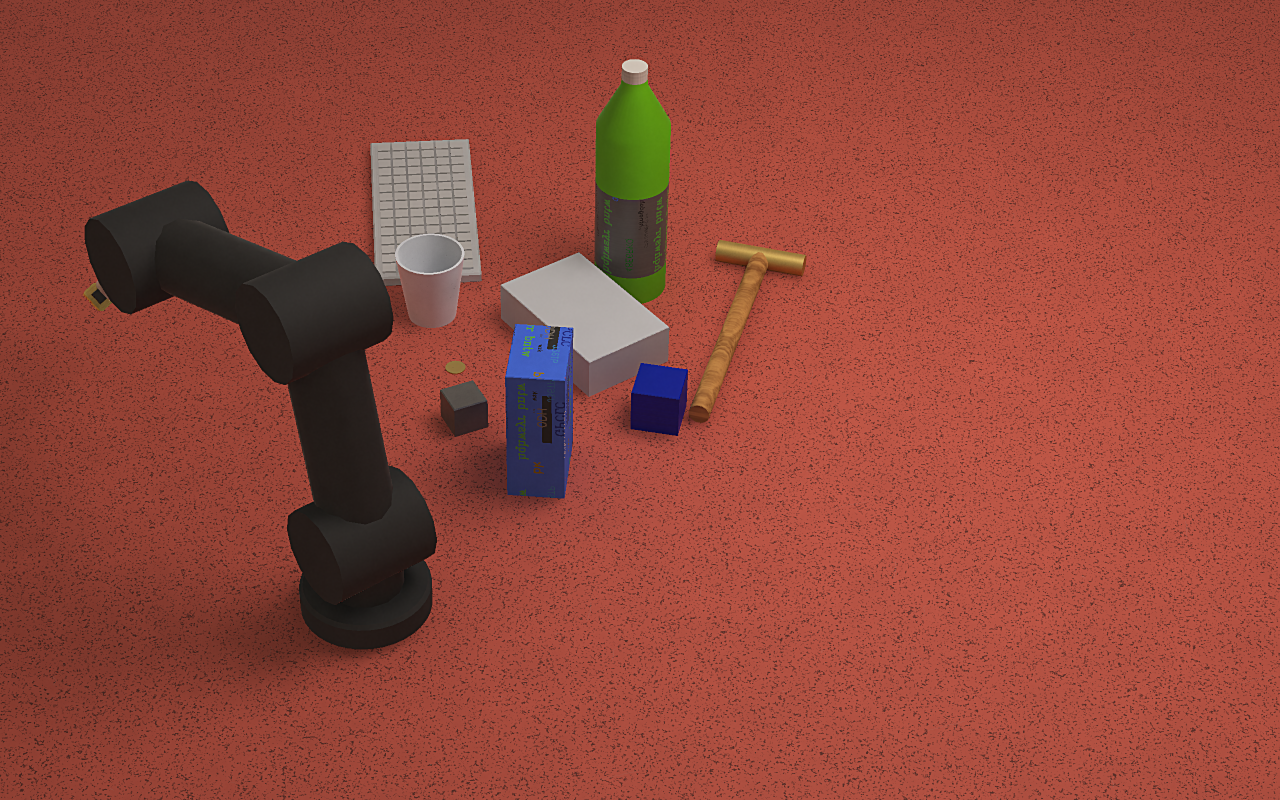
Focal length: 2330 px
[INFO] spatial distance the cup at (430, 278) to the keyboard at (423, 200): 0.27 m
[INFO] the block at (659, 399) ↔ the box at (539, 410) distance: 0.19 m
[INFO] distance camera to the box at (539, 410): 2.48 m
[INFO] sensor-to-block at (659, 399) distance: 2.62 m
